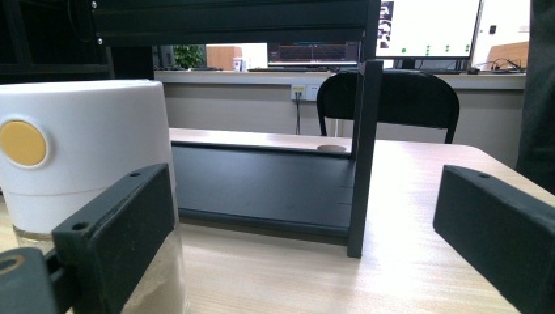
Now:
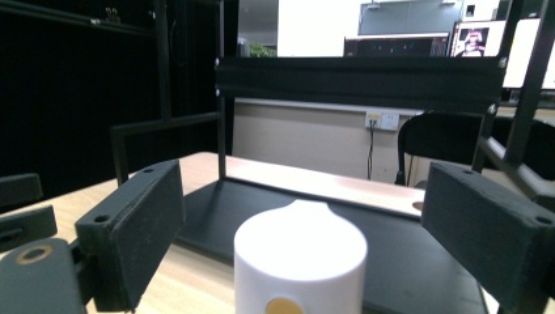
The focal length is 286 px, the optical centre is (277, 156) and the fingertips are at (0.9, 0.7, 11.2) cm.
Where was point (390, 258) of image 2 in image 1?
[286, 184]
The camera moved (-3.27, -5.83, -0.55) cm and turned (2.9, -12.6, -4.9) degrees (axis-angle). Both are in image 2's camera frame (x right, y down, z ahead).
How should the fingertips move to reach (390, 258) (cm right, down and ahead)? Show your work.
Match in image 1: (286, 184)
Lens distortion: small
Without the rotation = (286, 184) rotated by (-2.9, 12.6, 4.9) degrees = (347, 203)
Disparity in y = 203 - 258 = -55 px
Pixels from centre = 203 - 156 = 47 px
Depth = (focal length * move down - pixels from centre * move ahead) / disparity = (286 * (-5.83) - 47 * (-0.55)) / (-55) = (-1667.38 - (-25.85)) / (-55) = -1641.53 / (-55) = 29.8 cm
Right of the camera = (x - centre x) * depth / focal length = (390 - 277) * 29.8 / 286 = 11.8 cm
Down from the camera = (y - centre y) * depth / focal length = (258 - 156) * 29.8 / 286 = 10.6 cm
Offset = (right, down, depth) - fingertips = (11.8, 10.6, 29.8) - (0.9, 0.7, 11.2) = (10.9, 9.9, 18.6) cm
Is that point where the fingertips would close? no
